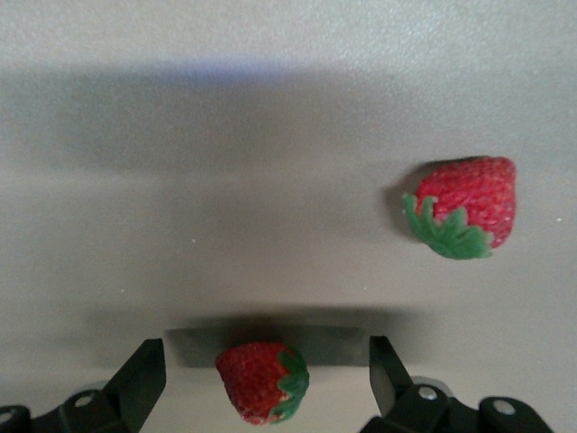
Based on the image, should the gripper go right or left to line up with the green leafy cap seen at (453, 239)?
right
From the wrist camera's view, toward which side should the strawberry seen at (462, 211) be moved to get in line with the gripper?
left
